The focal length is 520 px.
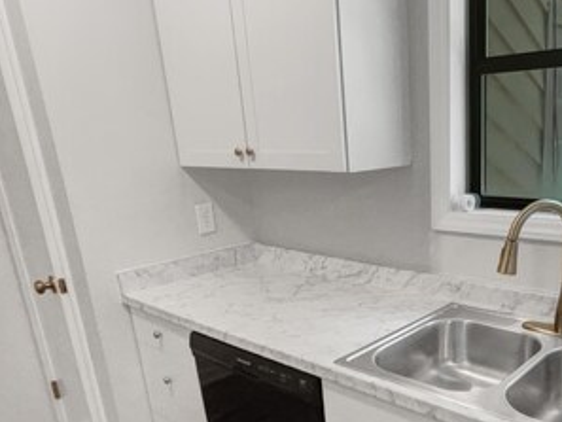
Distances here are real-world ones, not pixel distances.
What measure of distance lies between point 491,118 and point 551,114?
0.20 meters

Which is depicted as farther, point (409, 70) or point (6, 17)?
point (6, 17)

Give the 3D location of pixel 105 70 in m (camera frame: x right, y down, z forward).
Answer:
(-0.55, -0.45, 2.05)

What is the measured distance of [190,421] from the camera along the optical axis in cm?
196

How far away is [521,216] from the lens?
3.87 ft

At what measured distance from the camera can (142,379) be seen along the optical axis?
2.18m

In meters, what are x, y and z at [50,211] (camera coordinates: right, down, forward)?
(-0.77, 0.02, 2.11)

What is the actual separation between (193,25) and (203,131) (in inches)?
13.4

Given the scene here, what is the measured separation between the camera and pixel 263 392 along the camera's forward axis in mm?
1499

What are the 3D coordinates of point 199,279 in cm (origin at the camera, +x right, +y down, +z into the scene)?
(-30, 29, 222)

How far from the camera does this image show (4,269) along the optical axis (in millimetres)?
2580

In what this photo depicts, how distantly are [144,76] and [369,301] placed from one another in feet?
3.80

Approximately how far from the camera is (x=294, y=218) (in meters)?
2.24

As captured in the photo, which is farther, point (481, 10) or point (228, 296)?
point (228, 296)

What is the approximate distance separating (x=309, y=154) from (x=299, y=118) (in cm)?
11

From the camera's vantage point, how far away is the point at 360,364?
4.09 feet

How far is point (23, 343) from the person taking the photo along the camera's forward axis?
2.63m

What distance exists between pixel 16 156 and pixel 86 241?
0.44 meters

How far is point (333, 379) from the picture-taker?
1.25 meters

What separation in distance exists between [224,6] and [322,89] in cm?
48

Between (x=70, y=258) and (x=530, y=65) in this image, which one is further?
(x=70, y=258)
